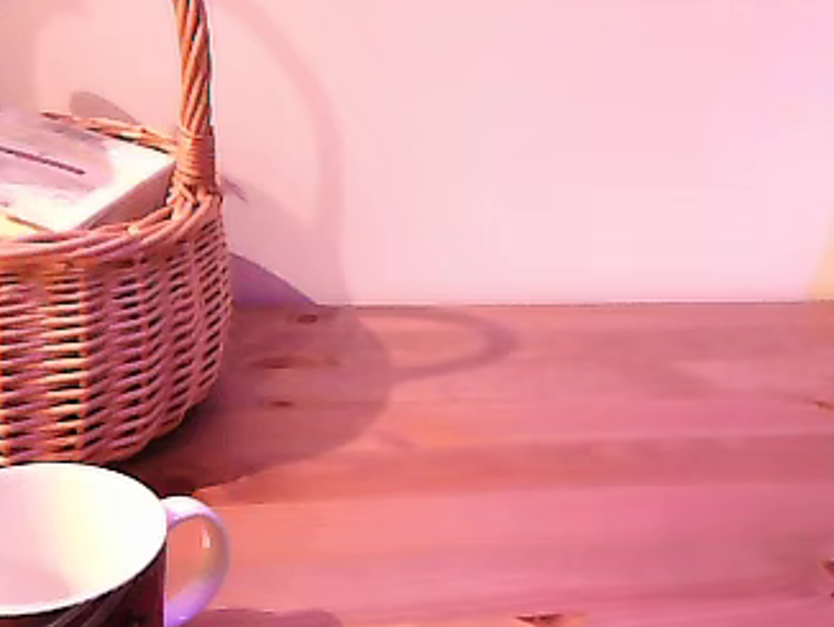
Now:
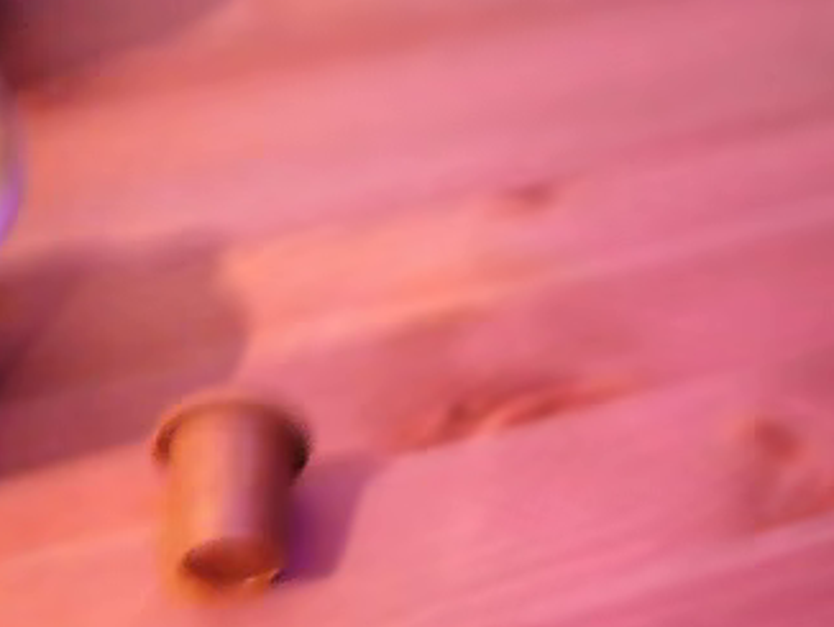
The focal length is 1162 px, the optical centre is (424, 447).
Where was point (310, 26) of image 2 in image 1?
[421, 460]
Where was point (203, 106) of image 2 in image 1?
[337, 514]
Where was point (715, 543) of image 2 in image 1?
out of view
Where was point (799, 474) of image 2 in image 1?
out of view
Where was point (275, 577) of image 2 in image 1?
out of view
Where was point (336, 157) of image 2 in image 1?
[420, 570]
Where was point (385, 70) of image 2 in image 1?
[466, 504]
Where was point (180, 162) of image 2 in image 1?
[315, 557]
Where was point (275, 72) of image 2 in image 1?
[390, 494]
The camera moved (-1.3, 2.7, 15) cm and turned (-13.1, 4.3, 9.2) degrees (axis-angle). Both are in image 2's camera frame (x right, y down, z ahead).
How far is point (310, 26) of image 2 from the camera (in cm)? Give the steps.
Same point in image 1: (421, 460)
Lens distortion: small
With the camera's turn undone = (421, 460) rotated by (13.1, -4.3, -9.2) degrees = (313, 198)
Shift in y = 198 - 26 = 172 px
Pixels from centre = 198 - 447 = -249 px
Depth = (focal length · move down - pixels from centre · move ahead) / shift = (1162 · 2.7 - (-249) · 15) / 172 = (3137.4 - (-3735)) / 172 = 6872.4 / 172 = 40.0 cm
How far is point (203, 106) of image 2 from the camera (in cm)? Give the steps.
Same point in image 1: (337, 514)
Lens distortion: small
With the camera's turn undone = (337, 514) rotated by (13.1, -4.3, -9.2) degrees = (238, 267)
Shift in y = 267 - 106 = 161 px
Pixels from centre = 267 - 447 = -180 px
Depth = (focal length · move down - pixels from centre · move ahead) / shift = (1162 · 2.7 - (-180) · 15) / 161 = (3137.4 - (-2700)) / 161 = 5837.4 / 161 = 36.3 cm
